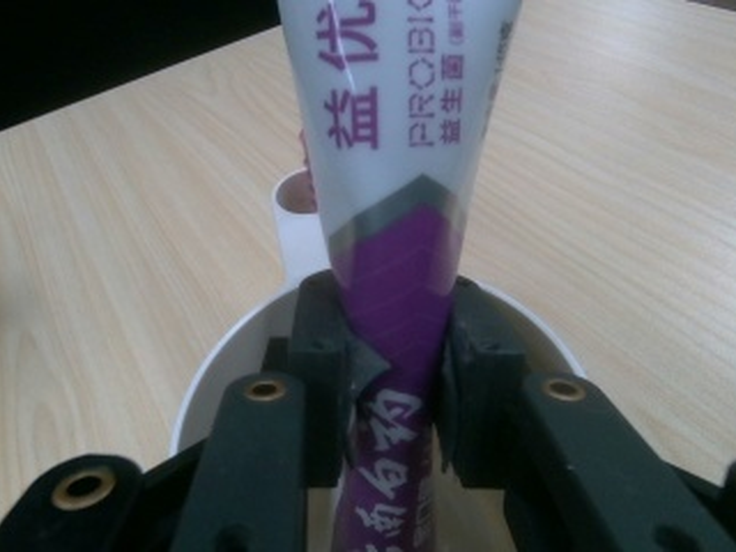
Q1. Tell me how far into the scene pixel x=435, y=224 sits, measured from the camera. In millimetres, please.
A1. I'd say 63 millimetres.

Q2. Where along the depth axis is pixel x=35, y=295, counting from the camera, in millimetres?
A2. Roughly 253 millimetres.

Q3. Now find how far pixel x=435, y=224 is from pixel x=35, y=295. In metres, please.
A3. It's about 0.265 metres.

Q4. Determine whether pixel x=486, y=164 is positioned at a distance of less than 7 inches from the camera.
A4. nope

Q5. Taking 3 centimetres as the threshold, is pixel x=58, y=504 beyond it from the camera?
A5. yep

